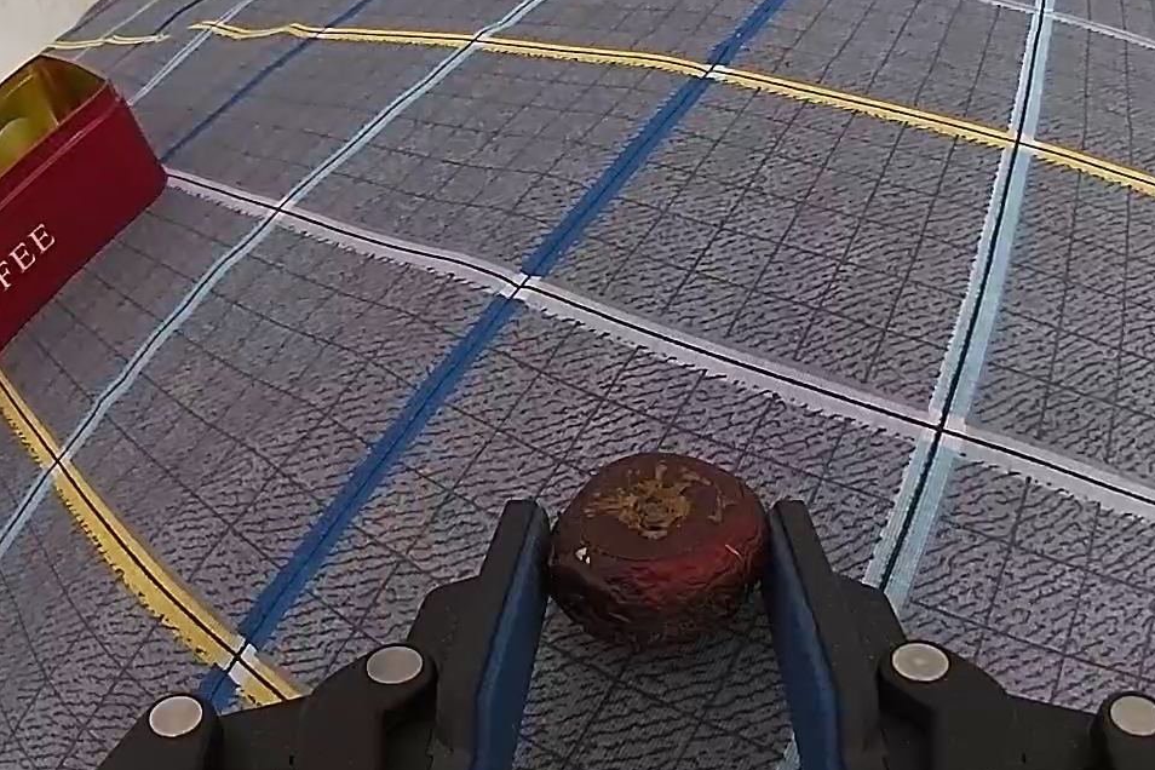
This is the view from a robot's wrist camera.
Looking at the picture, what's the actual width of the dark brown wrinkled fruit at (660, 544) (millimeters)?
29
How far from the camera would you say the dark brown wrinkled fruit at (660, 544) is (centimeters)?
10.2
